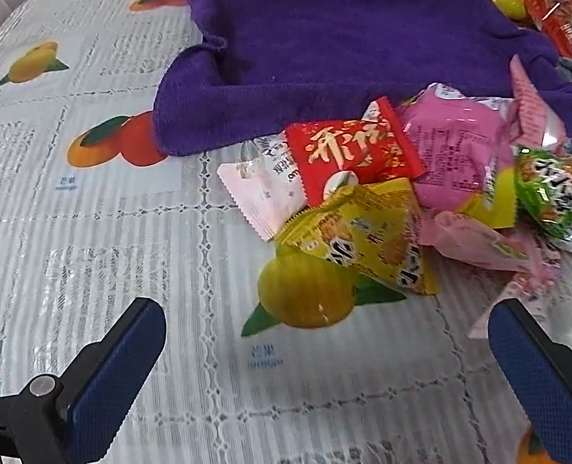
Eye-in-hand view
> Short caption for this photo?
Wrapped snacks on a fruit-print tablecloth
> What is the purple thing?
A folded cloth or towel
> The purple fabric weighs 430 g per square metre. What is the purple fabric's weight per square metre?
430 g
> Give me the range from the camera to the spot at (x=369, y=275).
Its depth is about 20.6 centimetres.
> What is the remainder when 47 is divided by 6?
The remainder is 5, since 6 times 7 is 42.
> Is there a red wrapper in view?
Yes, there is
